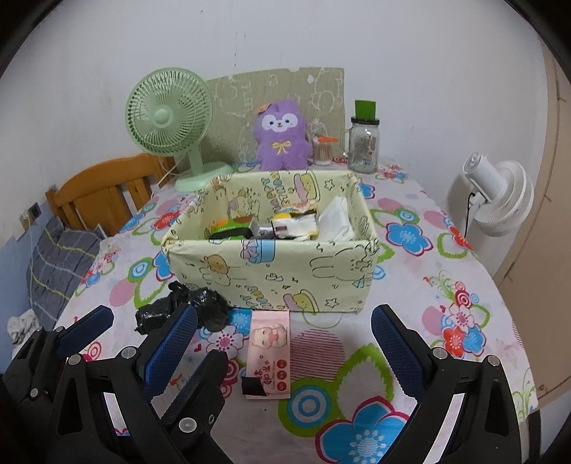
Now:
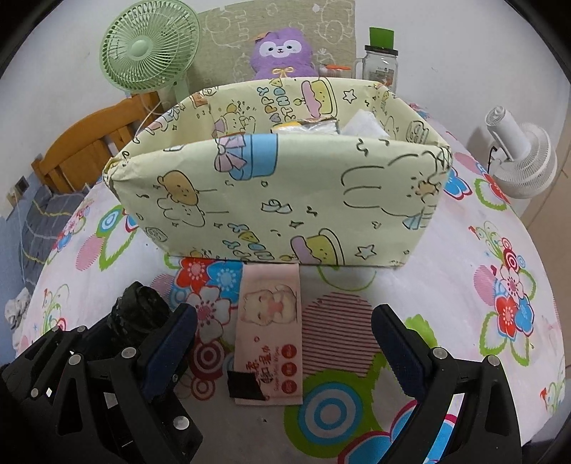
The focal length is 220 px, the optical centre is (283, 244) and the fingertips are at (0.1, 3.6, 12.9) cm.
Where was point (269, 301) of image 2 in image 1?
[269, 333]
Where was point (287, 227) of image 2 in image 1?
[281, 288]
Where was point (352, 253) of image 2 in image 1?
[322, 304]
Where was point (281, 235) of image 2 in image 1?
[277, 293]
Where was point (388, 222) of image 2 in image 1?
[342, 284]
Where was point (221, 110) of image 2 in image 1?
[234, 193]
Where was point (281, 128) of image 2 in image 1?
[277, 220]
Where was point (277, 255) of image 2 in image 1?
[274, 305]
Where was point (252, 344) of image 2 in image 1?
[258, 359]
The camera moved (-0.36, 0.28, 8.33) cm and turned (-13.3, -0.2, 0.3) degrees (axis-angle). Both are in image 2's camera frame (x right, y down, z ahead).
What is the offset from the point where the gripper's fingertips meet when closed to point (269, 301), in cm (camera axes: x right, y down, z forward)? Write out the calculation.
Match in image 1: (269, 333)
Lens distortion: too large to triangulate
Depth by eye ≈ 13.5 cm
Right of the camera = (x − centre x) × depth / focal length = (269 − 283) × 13.5 / 220 = -0.9 cm
Down from the camera = (y − centre y) × depth / focal length = (301 − 244) × 13.5 / 220 = 3.5 cm
From the fingertips = (right, down, depth) − fingertips = (-0.9, 3.5, 13.5) − (0.1, 3.6, 12.9) = (-1.0, -0.1, 0.6) cm
Between the fingers? maybe
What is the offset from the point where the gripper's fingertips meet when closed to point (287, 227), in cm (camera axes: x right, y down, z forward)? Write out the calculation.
Match in image 1: (281, 288)
Lens distortion: small
Without the rotation = (281, 288) rotated by (13.3, 0.2, -0.3) degrees = (282, 236)
Parallax in y = 236 − 227 = 9 px, too small to triangulate
Depth by eye ≈ 12.2 cm
Right of the camera = (x − centre x) × depth / focal length = (287 − 283) × 12.2 / 220 = 0.2 cm
Down from the camera = (y − centre y) × depth / focal length = (227 − 244) × 12.2 / 220 = -0.9 cm
From the fingertips = (right, down, depth) − fingertips = (0.2, -0.9, 12.2) − (0.1, 3.6, 12.9) = (0.1, -4.5, -0.7) cm
Between the fingers? no
